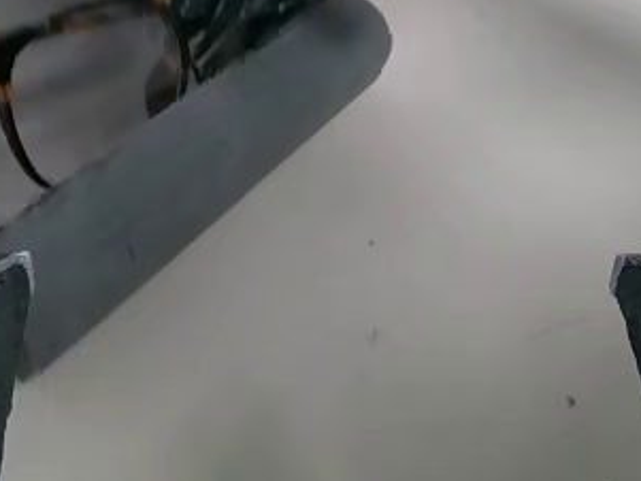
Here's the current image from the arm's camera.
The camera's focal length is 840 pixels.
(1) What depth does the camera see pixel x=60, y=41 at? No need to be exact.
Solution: 26 cm.
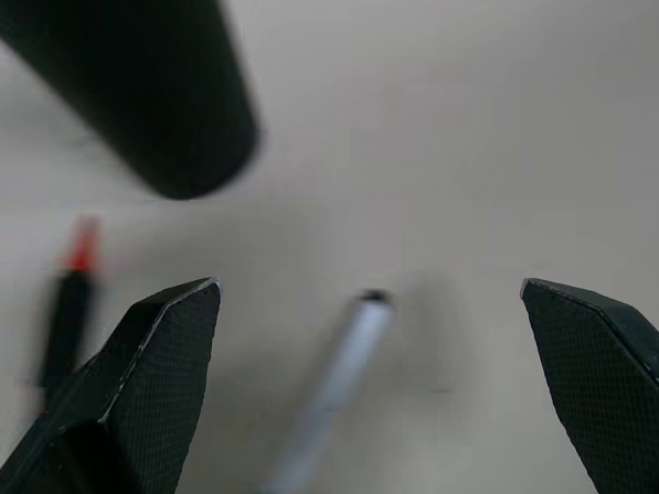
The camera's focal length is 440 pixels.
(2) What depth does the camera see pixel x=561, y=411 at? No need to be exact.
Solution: 8 cm.
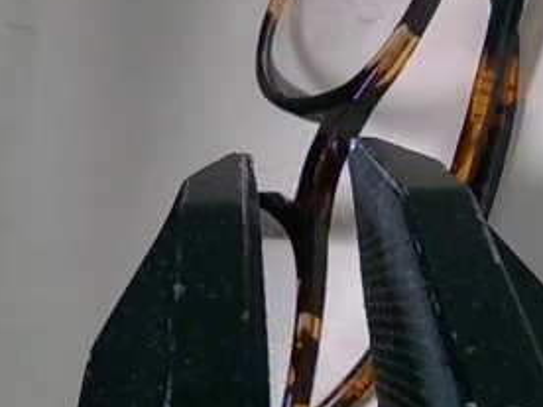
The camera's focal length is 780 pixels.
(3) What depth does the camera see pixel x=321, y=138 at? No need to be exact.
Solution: 12 cm.
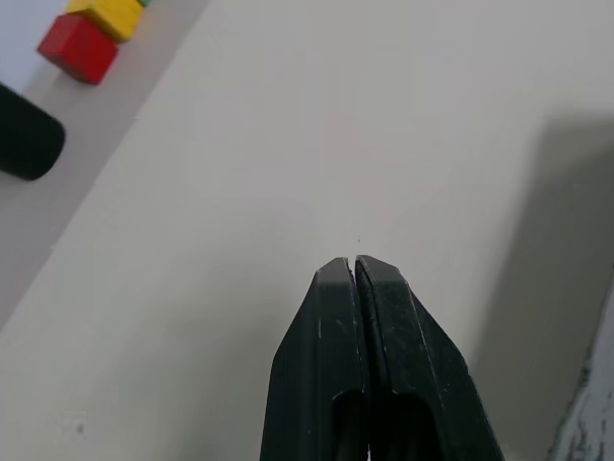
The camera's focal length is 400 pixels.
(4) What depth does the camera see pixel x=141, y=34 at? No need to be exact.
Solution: 36 cm.
